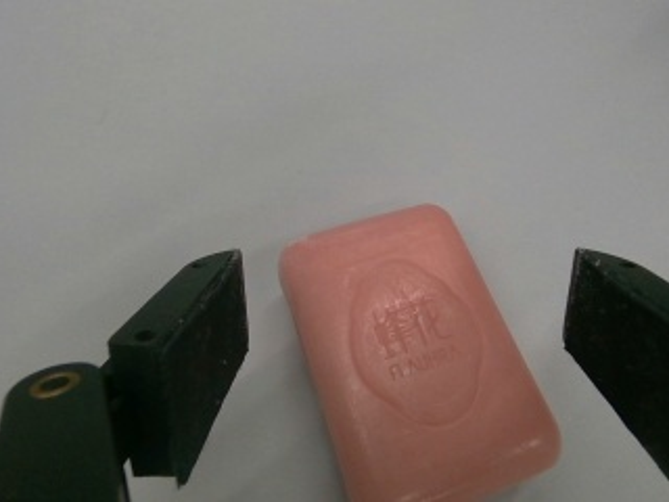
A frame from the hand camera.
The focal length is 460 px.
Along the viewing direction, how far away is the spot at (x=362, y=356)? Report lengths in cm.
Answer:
11.0 centimetres.
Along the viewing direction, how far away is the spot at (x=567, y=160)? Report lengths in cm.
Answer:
17.3 centimetres.
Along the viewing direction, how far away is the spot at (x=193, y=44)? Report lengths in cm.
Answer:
19.8 centimetres.
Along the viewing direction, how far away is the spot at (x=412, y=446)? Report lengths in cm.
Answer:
10.1 centimetres.
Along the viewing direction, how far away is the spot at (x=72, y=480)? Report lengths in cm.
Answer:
5.0 centimetres.
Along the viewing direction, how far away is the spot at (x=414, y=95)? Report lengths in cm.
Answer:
18.7 centimetres.
